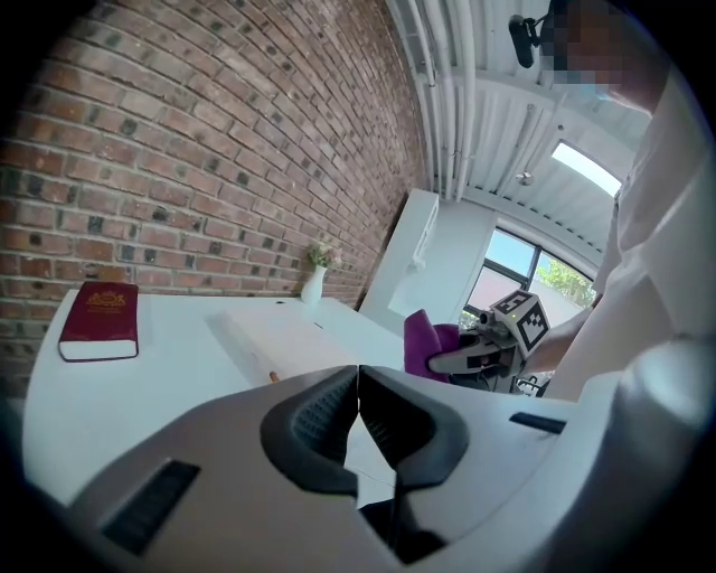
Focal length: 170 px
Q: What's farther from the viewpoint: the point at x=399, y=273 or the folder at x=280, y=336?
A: the point at x=399, y=273
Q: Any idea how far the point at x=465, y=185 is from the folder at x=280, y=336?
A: 3.28 metres
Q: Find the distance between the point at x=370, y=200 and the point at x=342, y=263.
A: 0.49 metres
